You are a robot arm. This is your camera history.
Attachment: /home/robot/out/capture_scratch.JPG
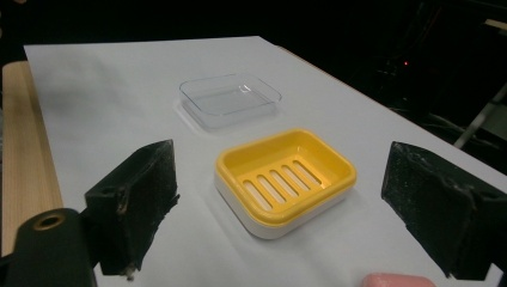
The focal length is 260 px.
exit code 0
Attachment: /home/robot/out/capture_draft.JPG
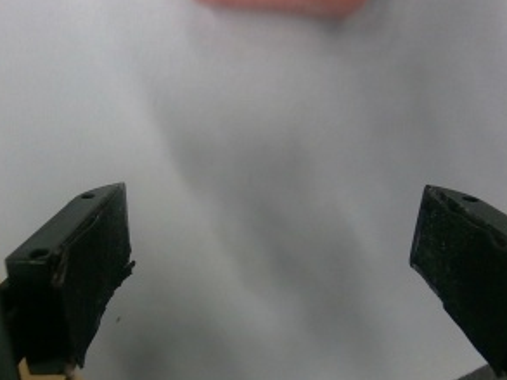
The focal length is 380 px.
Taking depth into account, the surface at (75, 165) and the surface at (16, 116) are 2.8 cm apart.
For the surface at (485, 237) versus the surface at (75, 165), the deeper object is the surface at (75, 165).
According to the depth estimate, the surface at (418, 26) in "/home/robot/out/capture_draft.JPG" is 13.5 cm from the camera.
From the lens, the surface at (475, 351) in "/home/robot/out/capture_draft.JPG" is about 17.5 cm away.
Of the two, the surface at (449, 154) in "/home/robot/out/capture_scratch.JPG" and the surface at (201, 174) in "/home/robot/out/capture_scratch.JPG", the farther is the surface at (449, 154) in "/home/robot/out/capture_scratch.JPG".
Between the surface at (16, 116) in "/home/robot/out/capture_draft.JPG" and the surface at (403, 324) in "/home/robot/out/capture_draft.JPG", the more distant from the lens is the surface at (403, 324) in "/home/robot/out/capture_draft.JPG".
